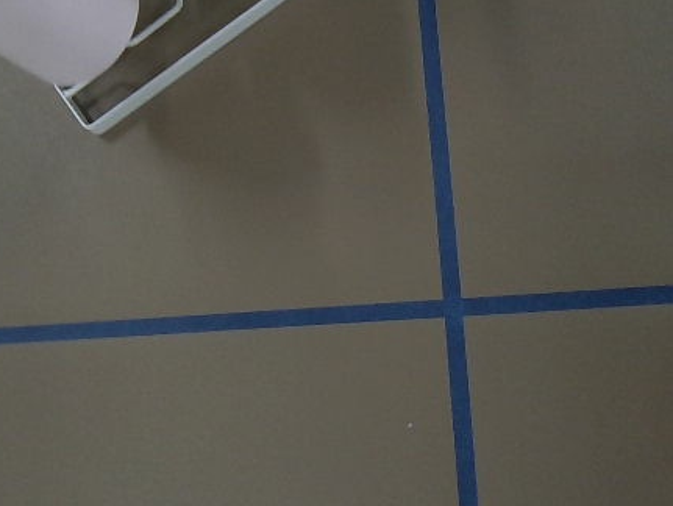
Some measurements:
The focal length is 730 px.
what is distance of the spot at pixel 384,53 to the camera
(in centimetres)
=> 42.4 centimetres
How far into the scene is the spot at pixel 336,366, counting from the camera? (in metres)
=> 0.409 metres
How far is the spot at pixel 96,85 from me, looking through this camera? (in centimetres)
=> 44.5 centimetres
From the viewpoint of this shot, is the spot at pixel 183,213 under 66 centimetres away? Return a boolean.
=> True
